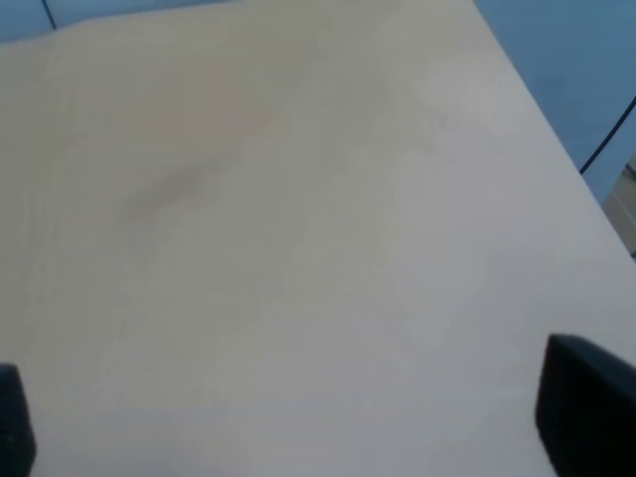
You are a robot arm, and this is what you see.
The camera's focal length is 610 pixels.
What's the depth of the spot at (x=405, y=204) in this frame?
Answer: The distance between the lens and the spot at (x=405, y=204) is 0.465 m.
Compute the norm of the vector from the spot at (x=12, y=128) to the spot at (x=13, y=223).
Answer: From the spot at (x=12, y=128) to the spot at (x=13, y=223) it is 0.104 m.
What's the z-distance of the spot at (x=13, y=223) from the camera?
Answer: Looking through the camera, the spot at (x=13, y=223) is about 0.452 m away.
